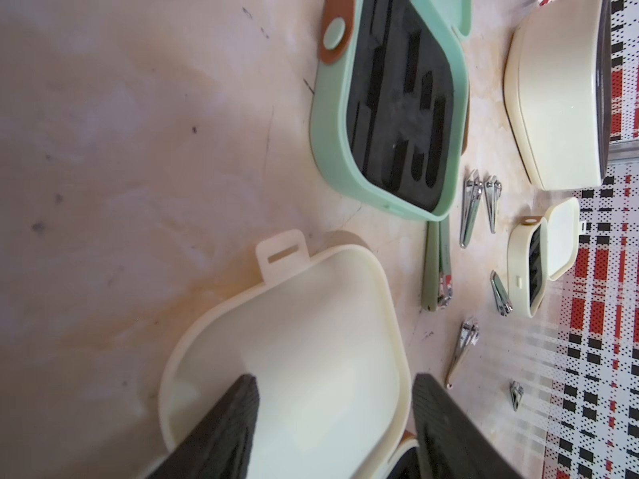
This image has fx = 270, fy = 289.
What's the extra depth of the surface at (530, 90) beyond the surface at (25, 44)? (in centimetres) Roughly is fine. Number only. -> 19
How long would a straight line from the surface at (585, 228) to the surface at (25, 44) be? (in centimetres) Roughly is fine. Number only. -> 94
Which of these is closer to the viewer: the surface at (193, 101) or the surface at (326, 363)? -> surface at (193, 101)
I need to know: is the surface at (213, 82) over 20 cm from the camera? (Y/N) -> N
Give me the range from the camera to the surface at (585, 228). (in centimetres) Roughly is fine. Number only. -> 64
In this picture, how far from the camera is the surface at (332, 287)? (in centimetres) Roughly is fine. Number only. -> 13
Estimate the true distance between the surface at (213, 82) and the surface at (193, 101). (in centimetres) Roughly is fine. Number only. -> 1
